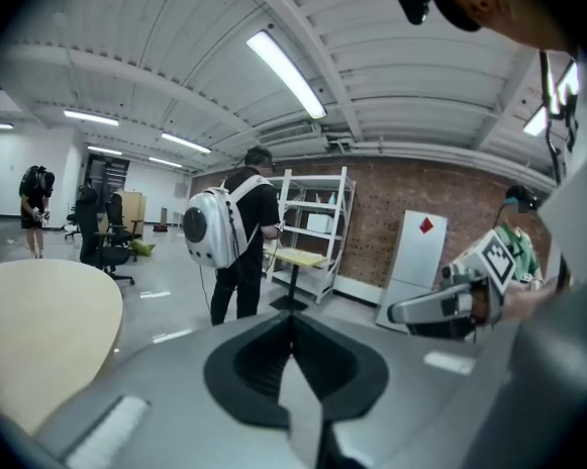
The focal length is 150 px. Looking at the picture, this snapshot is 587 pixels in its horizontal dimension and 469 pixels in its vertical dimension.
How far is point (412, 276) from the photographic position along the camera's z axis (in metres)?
1.451

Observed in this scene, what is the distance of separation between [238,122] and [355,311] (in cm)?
358.9

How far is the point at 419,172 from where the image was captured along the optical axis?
6.114ft

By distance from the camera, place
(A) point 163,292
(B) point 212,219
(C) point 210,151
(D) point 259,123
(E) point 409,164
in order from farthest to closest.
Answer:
1. (C) point 210,151
2. (D) point 259,123
3. (E) point 409,164
4. (A) point 163,292
5. (B) point 212,219

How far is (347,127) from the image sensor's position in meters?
2.160

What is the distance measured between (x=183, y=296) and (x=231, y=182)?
1.502 meters

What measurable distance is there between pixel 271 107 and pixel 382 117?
1648 mm

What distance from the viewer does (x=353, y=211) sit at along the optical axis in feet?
7.952

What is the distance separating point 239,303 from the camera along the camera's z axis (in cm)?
100.5

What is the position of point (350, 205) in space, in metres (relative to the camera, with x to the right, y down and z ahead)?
(0.904, -0.462, 2.348)

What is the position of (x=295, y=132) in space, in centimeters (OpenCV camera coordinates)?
(4.5, -167.5, 225.6)

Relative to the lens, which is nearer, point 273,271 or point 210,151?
point 273,271

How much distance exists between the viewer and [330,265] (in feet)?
7.746

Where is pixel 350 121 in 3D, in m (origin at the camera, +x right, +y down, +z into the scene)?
(0.786, -1.549, 1.770)

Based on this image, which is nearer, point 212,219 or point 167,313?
point 212,219

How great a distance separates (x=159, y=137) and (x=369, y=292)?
5696 mm

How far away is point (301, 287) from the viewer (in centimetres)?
216.6

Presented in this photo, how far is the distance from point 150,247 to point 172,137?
7.305 ft

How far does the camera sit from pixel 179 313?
46.41 inches

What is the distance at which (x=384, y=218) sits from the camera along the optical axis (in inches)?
85.22

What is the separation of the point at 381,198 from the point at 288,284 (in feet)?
6.707

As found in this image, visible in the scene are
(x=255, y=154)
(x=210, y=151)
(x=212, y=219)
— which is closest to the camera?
(x=212, y=219)

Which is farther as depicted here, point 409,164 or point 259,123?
point 259,123
